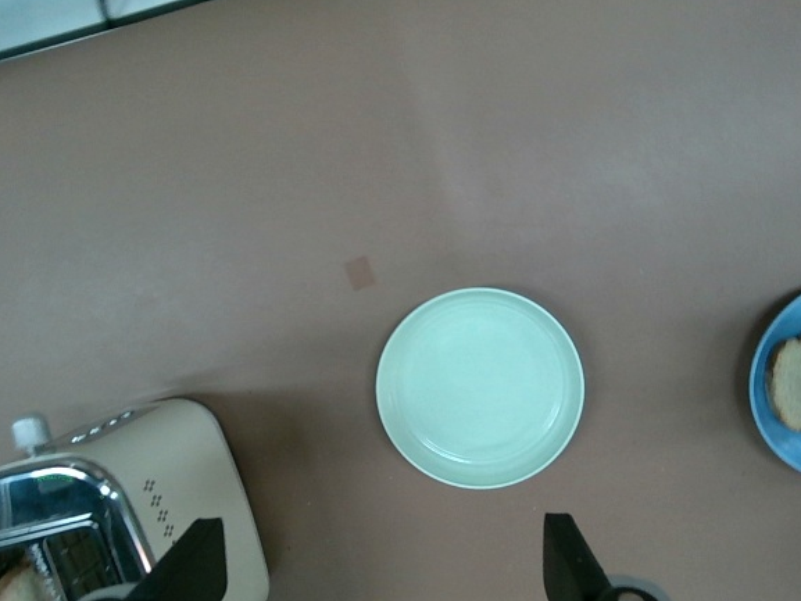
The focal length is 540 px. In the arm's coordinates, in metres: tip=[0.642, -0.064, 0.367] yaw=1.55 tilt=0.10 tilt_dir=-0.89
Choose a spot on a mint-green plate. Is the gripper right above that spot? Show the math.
Mint-green plate: at (481, 379)
Spot straight below the gripper: (439, 331)
Gap right in the image ≈ 0.041 m
Gap up in the image ≈ -0.049 m
Image right, in the arm's axes = (cos(yaw), sin(yaw)) = (cos(1.55), sin(1.55)) = (0.021, 1.000)
Image up, in the arm's axes = (-sin(yaw), cos(yaw)) = (-1.000, 0.021)
Move = gap right * image right + gap up * image up = 0.041 * (0.021, 1.000) + (-0.049) * (-1.000, 0.021) = (0.050, 0.040) m
New position = tip + move = (0.642, -0.064) + (0.050, 0.040) = (0.692, -0.024) m
Length of the move = sqrt(0.050^2 + 0.040^2) = 0.064 m
Lined up (within 0.02 m)? 0.064 >= 0.02, so no
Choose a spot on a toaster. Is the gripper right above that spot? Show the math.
Toaster: at (104, 497)
Spot straight below the gripper: (439, 331)
Gap right in the image ≈ -0.234 m
Gap up in the image ≈ -0.091 m
Image right, in the arm's axes = (cos(yaw), sin(yaw)) = (cos(1.55), sin(1.55)) = (0.021, 1.000)
Image up, in the arm's axes = (-sin(yaw), cos(yaw)) = (-1.000, 0.021)
Move = gap right * image right + gap up * image up = -0.234 * (0.021, 1.000) + (-0.091) * (-1.000, 0.021) = (0.086, -0.236) m
New position = tip + move = (0.642, -0.064) + (0.086, -0.236) = (0.728, -0.300) m
Length of the move = sqrt(0.086^2 + (-0.236)^2) = 0.251 m
Lined up (within 0.02 m)? 0.251 >= 0.02, so no
